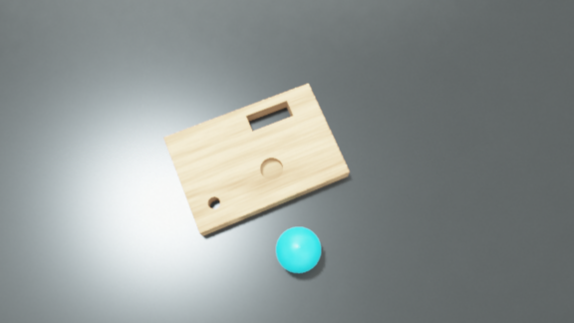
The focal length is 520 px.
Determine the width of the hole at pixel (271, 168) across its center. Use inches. 0.6 inches
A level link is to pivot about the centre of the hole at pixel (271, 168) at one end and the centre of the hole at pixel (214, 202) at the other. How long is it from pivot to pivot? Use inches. 1.8 inches
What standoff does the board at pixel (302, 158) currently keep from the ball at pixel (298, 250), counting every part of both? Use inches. 0.8 inches
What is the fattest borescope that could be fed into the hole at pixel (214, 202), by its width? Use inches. 0.3 inches
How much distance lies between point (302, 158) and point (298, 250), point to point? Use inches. 2.7 inches
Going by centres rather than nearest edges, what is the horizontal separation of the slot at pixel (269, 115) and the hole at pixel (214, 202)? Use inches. 2.9 inches
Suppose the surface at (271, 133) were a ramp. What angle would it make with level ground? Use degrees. 0 degrees
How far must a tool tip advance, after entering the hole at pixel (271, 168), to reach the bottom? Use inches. 0.3 inches
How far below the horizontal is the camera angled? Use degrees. 73 degrees
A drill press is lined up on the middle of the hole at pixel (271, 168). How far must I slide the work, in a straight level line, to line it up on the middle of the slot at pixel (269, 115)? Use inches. 1.6 inches
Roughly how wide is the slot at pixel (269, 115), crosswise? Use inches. 0.5 inches
